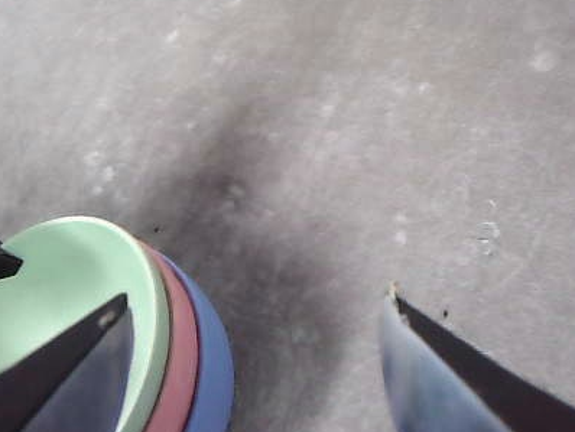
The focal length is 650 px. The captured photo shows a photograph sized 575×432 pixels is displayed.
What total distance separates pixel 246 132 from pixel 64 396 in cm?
40.5

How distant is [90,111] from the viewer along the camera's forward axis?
22.22 inches

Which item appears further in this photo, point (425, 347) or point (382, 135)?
point (382, 135)

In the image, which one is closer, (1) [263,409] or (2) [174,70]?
(1) [263,409]

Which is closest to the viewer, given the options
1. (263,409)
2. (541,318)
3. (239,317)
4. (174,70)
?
(541,318)

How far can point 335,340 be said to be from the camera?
382 mm

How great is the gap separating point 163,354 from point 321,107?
0.810 feet

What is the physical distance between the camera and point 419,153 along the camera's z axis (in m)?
0.42

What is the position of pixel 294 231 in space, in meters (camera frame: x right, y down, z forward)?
(0.004, 0.010, 0.428)

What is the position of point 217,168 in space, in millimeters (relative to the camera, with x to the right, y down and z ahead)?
(-52, -35, 479)

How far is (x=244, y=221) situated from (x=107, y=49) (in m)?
0.27

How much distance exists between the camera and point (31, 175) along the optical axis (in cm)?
54.8

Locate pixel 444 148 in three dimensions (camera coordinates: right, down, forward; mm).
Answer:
(100, -44, 420)

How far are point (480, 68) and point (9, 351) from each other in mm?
341

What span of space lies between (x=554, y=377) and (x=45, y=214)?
1.258 ft

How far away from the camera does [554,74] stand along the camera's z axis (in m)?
0.42

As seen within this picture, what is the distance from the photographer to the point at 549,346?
0.34m

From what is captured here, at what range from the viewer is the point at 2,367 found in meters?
0.34

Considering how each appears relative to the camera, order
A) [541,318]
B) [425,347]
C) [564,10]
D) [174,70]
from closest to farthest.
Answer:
[425,347]
[541,318]
[564,10]
[174,70]

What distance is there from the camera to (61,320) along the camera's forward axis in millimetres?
361

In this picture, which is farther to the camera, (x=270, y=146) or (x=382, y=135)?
(x=270, y=146)

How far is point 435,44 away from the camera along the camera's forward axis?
0.47 m

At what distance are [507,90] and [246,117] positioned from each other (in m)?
0.19
